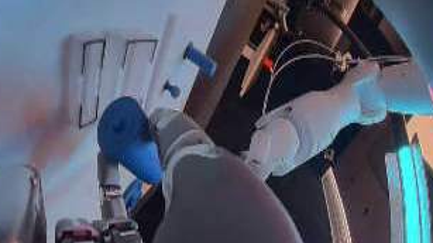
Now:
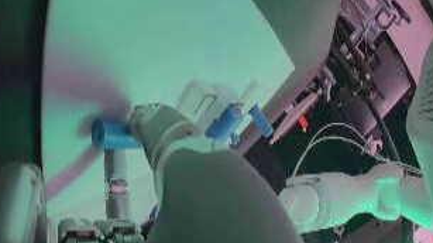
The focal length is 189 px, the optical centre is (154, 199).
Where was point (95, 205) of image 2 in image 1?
hidden
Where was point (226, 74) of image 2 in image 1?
[119, 15]
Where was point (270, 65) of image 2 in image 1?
out of view
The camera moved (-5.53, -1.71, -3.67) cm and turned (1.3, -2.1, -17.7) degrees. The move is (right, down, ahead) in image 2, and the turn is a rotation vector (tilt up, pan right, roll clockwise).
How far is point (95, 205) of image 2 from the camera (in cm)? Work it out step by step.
Same point in image 1: hidden, so can't triangulate
Estimated depth ≈ 19.7 cm
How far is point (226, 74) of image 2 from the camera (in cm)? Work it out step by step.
Same point in image 1: (119, 15)
Lens distortion: too large to triangulate
Estimated depth ≈ 15.6 cm
